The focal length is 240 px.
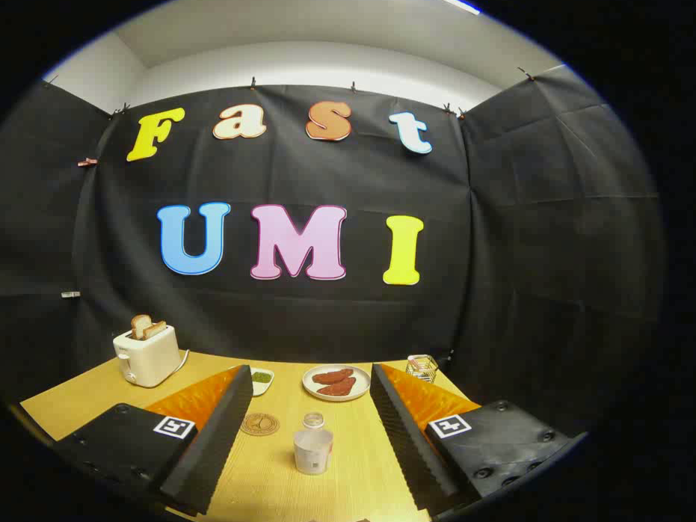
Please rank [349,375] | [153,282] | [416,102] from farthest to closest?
[416,102] → [153,282] → [349,375]

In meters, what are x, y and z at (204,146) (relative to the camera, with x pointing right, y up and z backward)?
(-0.569, 0.552, -0.778)

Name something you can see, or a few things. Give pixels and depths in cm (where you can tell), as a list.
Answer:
- white toaster [147,355]: 42.4 cm
- small pale bottle [312,446]: 24.4 cm
- white plate [336,382]: 61.0 cm
- wooden table [78,400]
- round brown coaster [259,423]: 38.2 cm

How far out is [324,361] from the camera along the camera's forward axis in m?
0.86

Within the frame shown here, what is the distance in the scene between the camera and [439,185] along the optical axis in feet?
3.17

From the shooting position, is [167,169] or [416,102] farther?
[416,102]

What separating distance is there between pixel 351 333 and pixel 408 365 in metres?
0.32

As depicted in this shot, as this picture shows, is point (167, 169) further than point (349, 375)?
Yes

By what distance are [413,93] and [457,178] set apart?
58.7 centimetres

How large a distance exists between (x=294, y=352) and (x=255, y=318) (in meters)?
0.21

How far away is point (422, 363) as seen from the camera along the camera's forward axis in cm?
58.2

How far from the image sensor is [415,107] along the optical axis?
3.154 ft

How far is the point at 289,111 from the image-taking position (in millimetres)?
845

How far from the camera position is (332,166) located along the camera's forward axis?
879mm

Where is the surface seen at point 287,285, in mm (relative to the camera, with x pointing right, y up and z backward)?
(-212, -98, -840)

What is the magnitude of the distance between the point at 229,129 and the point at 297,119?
0.946 feet

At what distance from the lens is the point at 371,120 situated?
3.002 feet

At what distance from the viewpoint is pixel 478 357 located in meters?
0.84
